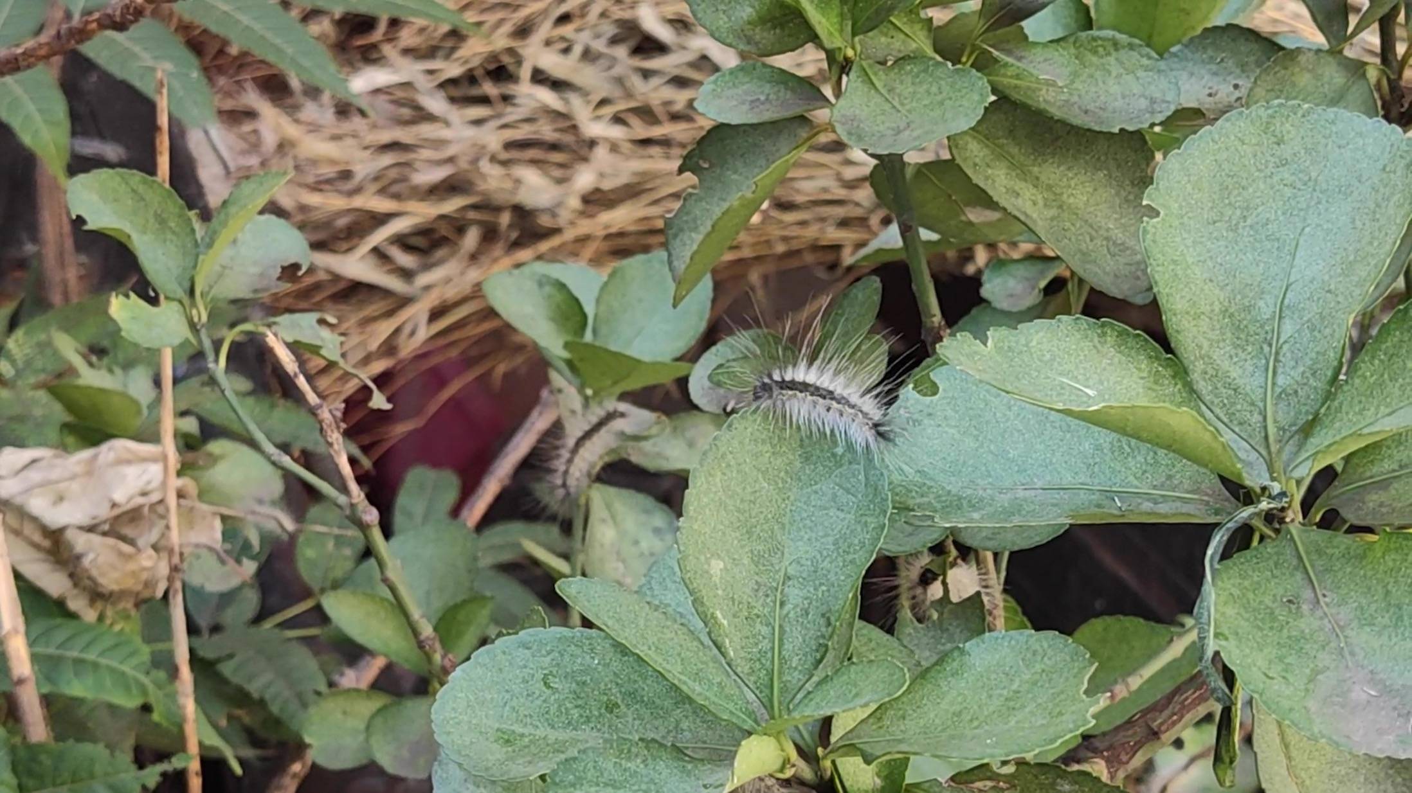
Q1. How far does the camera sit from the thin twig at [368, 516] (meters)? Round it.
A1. 0.30 m

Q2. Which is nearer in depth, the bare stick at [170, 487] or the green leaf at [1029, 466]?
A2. The green leaf

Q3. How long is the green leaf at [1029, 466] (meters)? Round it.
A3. 0.05 m

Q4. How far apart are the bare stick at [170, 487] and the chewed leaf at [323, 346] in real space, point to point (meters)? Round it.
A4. 0.05 m

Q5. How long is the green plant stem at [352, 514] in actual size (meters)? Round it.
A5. 0.09 m

